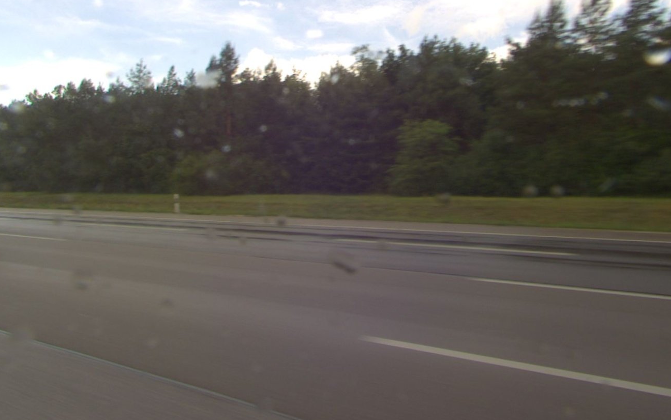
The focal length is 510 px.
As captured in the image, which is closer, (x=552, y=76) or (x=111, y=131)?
(x=552, y=76)

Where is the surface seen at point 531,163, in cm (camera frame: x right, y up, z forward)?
(1117, 256, 2904)

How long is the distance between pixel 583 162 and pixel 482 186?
217 inches

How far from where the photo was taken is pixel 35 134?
53.8 metres

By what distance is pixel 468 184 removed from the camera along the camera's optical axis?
3060 cm

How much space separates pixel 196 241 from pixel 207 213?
13466 mm

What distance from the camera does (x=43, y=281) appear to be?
25.9 ft

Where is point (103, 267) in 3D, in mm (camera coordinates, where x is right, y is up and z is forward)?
(-4204, -1000, 9232)

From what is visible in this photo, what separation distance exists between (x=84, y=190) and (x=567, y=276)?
4774 centimetres

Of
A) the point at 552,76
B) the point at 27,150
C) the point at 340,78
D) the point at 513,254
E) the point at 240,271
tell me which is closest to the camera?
the point at 240,271

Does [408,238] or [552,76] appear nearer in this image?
[408,238]

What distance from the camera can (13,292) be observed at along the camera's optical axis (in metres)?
7.07

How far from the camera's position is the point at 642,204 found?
21.3 m

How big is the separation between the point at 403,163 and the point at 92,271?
25784 millimetres

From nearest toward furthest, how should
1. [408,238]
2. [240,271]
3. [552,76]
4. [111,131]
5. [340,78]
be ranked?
[240,271] → [408,238] → [552,76] → [340,78] → [111,131]

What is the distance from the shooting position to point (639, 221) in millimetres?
19980

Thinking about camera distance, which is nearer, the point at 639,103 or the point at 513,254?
the point at 513,254

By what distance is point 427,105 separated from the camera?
36.6 metres

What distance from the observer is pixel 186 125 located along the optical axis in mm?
49057

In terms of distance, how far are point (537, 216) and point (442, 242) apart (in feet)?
33.9

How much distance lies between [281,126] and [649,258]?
35567 mm

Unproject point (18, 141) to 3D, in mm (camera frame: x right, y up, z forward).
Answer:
(-35199, 7313, 55642)

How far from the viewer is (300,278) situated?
822 cm
